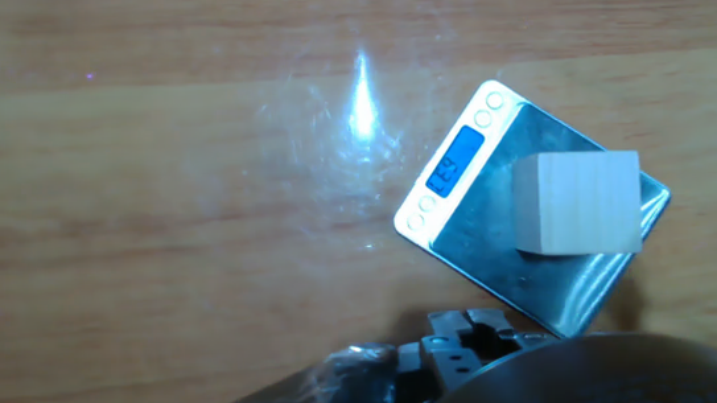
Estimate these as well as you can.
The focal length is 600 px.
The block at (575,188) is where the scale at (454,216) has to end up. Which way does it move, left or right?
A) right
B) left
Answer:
A
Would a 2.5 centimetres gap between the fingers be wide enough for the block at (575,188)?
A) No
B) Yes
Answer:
A
